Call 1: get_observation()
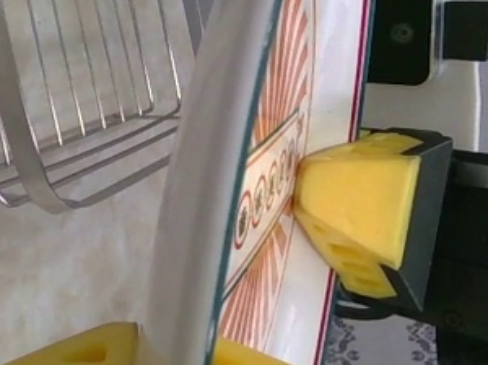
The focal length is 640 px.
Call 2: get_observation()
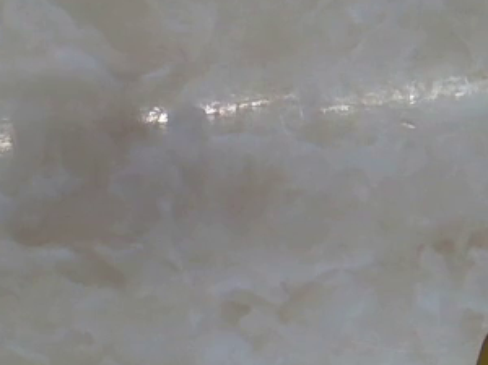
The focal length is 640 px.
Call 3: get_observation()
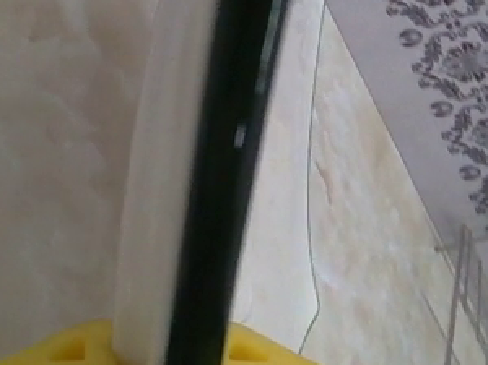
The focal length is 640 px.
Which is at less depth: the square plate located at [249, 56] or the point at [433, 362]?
square plate located at [249, 56]
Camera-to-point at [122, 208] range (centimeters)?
24.4
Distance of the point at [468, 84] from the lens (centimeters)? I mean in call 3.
45.1
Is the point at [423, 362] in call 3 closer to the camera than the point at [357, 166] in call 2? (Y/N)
N
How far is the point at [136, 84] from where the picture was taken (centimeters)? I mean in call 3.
26.2
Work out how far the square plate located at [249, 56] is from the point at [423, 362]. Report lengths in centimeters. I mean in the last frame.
46.0
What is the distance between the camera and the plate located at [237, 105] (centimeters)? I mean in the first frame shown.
6.3
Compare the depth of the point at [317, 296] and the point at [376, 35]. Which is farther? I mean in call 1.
point at [376, 35]
